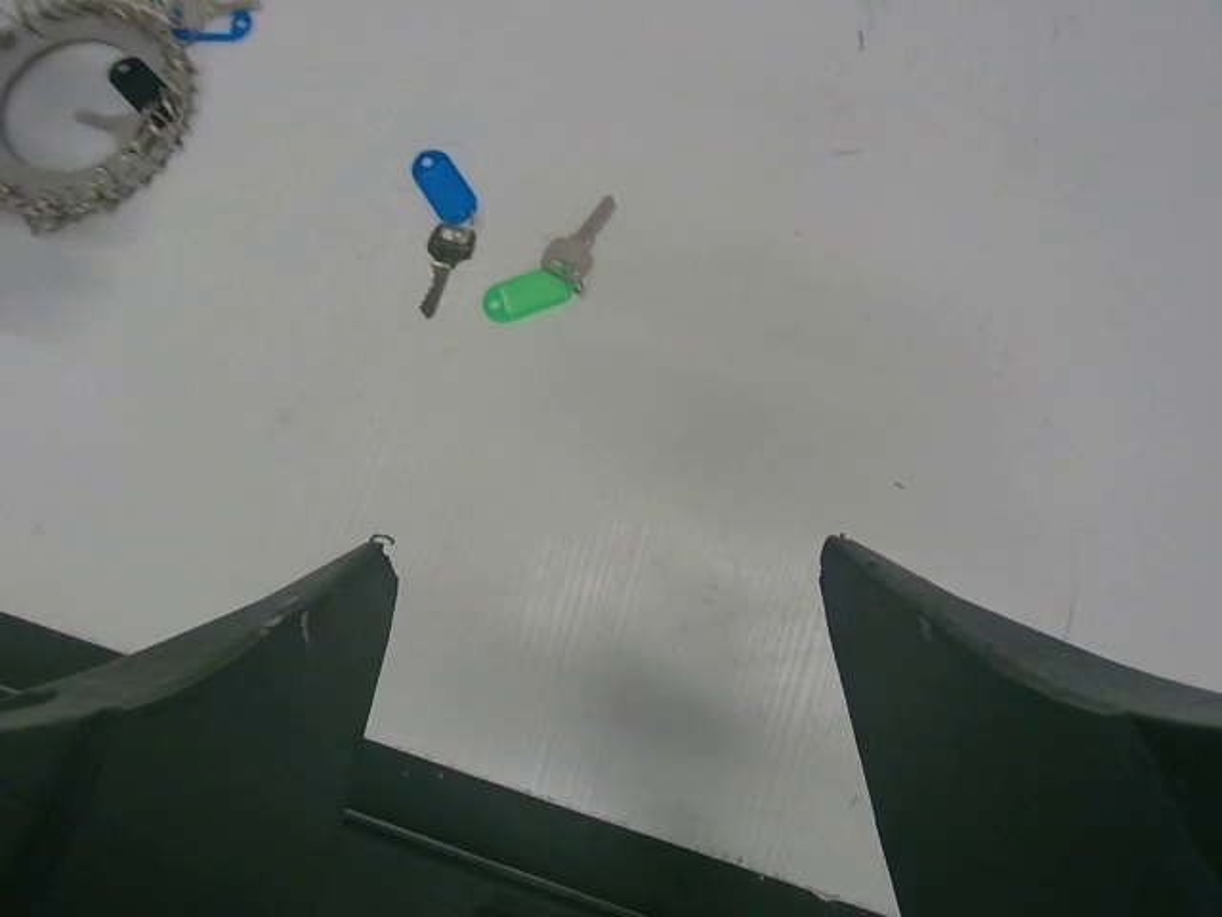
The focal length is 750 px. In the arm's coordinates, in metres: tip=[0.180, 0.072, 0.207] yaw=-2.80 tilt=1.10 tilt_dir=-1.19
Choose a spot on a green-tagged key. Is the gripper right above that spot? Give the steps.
Green-tagged key: pixel (537, 291)
Going straight down, the gripper lands at: (639, 599)
Error right in the image: about -0.050 m
Error up in the image: about 0.152 m
Image right, in the arm's axes = (cos(yaw), sin(yaw)) = (cos(-2.80), sin(-2.80)) = (-0.942, -0.335)
Image up, in the arm's axes = (-sin(yaw), cos(yaw)) = (0.335, -0.942)
Move = error right * image right + error up * image up = -0.050 * (-0.942, -0.335) + 0.152 * (0.335, -0.942) = (0.098, -0.126) m
Goal = tip + move = (0.180, 0.072) + (0.098, -0.126) = (0.278, -0.054) m
Length of the move = sqrt(0.098^2 + (-0.126)^2) = 0.160 m
Lined up (within 0.02 m)? 0.160 >= 0.02, so no
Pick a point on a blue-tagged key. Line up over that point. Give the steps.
Blue-tagged key: pixel (434, 170)
Going straight down, the gripper lands at: (639, 599)
Error right in the image: about -0.107 m
Error up in the image: about 0.223 m
Image right, in the arm's axes = (cos(yaw), sin(yaw)) = (cos(-2.80), sin(-2.80)) = (-0.942, -0.335)
Image up, in the arm's axes = (-sin(yaw), cos(yaw)) = (0.335, -0.942)
Move = error right * image right + error up * image up = -0.107 * (-0.942, -0.335) + 0.223 * (0.335, -0.942) = (0.175, -0.174) m
Goal = tip + move = (0.180, 0.072) + (0.175, -0.174) = (0.355, -0.102) m
Length of the move = sqrt(0.175^2 + (-0.174)^2) = 0.247 m
Already lined up (within 0.02 m)? 0.247 >= 0.02, so no
